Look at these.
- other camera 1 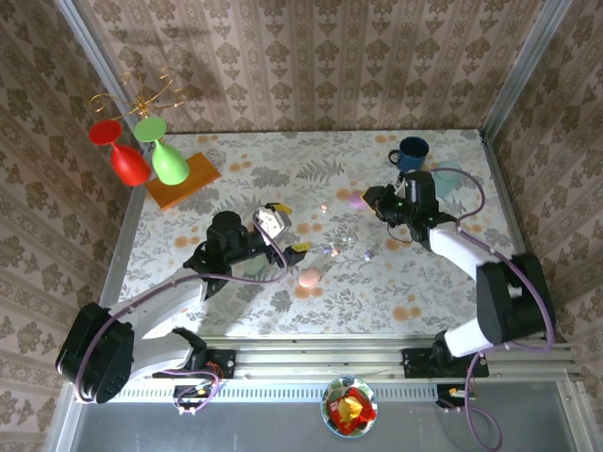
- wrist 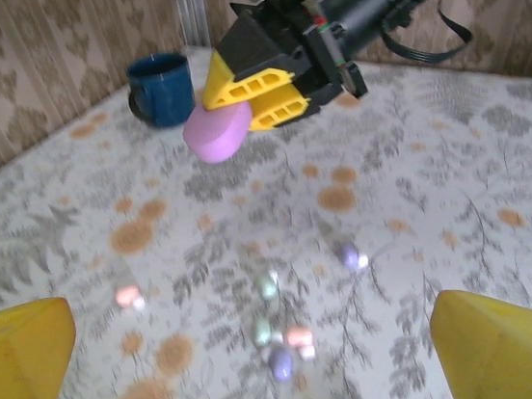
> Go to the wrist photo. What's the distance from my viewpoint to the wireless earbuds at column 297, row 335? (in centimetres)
Roughly 27.7 centimeters.
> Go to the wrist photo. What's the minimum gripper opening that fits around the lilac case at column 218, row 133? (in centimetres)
Roughly 4.5 centimeters.
